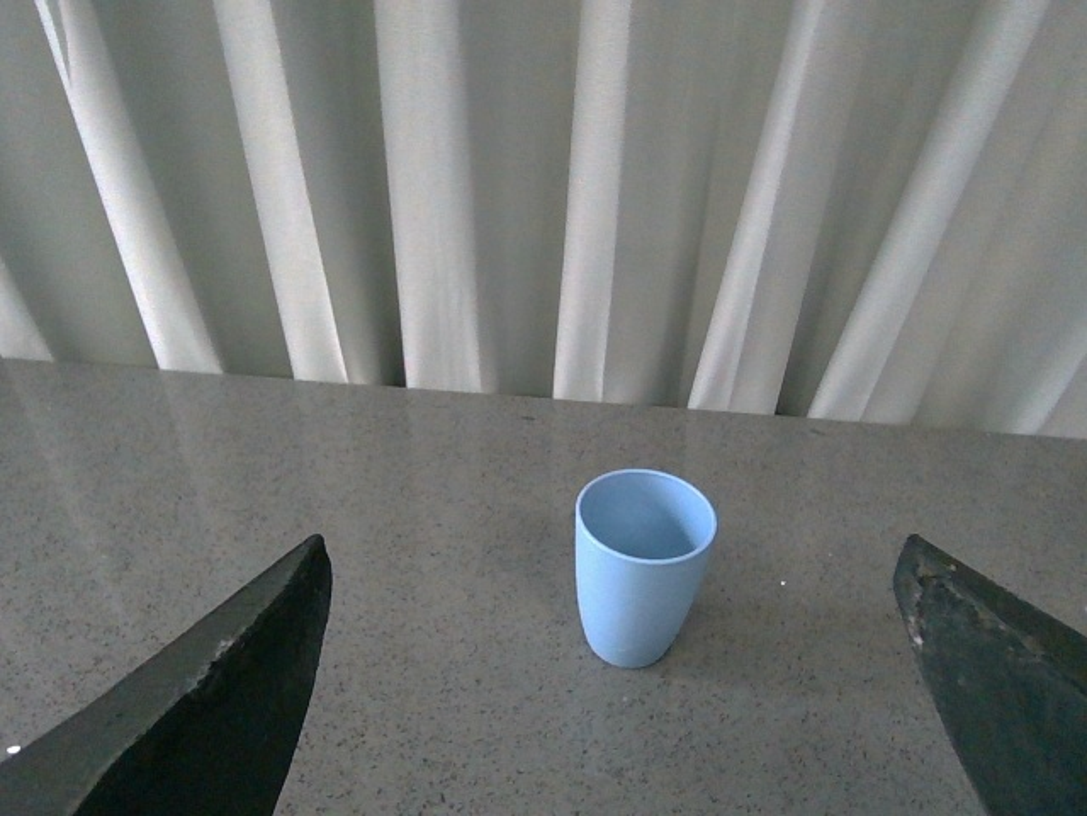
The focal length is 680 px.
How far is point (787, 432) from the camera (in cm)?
64.0
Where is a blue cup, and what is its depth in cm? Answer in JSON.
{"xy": [641, 565], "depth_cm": 34.8}
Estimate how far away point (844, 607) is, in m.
0.454
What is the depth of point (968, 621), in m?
0.083
